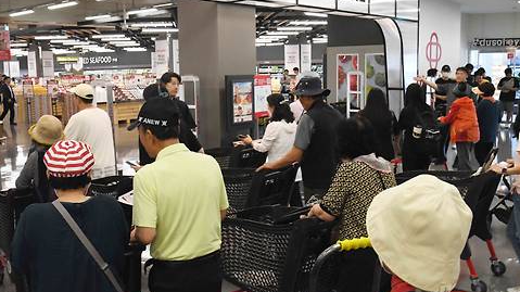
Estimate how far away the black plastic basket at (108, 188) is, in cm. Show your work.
Endpoints: (89, 188), (132, 187)
Actual size ~ 32.8 cm
Apparent size = sqrt((132 - 89)**2 + (188 - 187)**2) = 43 px
Focal length ~ 530 px
Depth = focal length * actual size / apparent size = 530 * 32.8 / 43 = 404.3 cm
